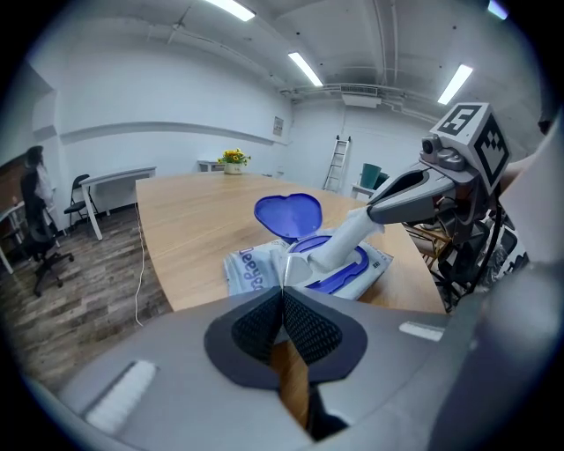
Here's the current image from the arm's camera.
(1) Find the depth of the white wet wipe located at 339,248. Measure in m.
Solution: 0.14 metres
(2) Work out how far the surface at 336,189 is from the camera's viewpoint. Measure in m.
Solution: 3.68 metres
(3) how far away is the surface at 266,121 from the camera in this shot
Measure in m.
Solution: 3.18 metres
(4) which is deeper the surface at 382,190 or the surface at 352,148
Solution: the surface at 352,148
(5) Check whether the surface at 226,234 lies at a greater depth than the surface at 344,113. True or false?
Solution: false
